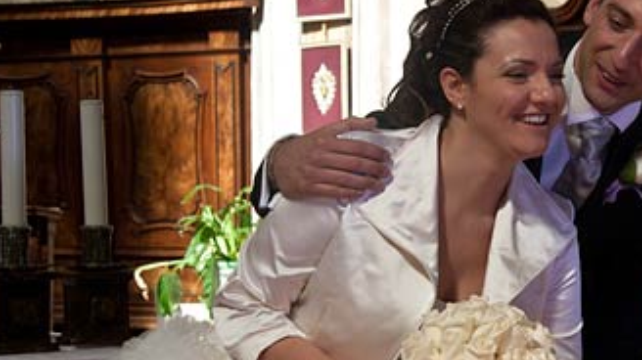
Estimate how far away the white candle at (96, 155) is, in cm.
365.2
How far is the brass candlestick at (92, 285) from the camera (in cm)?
376.4
